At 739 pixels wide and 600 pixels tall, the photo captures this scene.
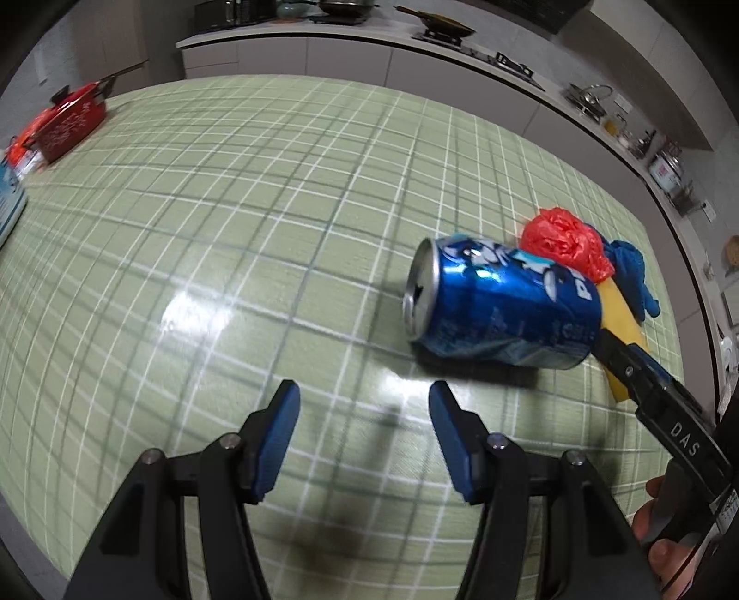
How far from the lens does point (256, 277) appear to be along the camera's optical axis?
0.543ft

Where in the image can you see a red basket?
(69, 123)

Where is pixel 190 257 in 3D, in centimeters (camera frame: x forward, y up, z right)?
(16.5, 3.9, -11.6)

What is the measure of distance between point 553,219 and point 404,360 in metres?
0.16

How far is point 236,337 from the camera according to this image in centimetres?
14.9

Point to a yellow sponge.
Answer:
(620,323)

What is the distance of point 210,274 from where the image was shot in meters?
0.16

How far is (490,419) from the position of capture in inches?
5.83

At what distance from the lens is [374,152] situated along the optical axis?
0.771 feet

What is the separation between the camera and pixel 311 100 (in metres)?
0.27

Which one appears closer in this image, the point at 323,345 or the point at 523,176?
the point at 323,345

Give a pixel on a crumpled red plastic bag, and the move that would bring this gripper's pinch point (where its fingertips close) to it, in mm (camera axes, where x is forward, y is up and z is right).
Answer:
(566, 240), offset (36, 91, 156)

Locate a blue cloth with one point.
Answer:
(630,273)

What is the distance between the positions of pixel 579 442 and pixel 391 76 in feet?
5.17

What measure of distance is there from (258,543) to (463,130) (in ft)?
1.45

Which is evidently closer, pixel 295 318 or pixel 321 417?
pixel 321 417

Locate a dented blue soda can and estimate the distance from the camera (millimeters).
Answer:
[503,311], 115 millimeters

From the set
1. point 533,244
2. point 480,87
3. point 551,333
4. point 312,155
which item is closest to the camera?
point 551,333

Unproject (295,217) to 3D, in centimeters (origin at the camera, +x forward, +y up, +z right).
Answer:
(18.9, 6.9, -4.6)

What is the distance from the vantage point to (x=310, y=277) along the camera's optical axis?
170mm

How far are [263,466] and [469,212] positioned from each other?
232 mm

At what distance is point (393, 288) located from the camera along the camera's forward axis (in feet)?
0.57
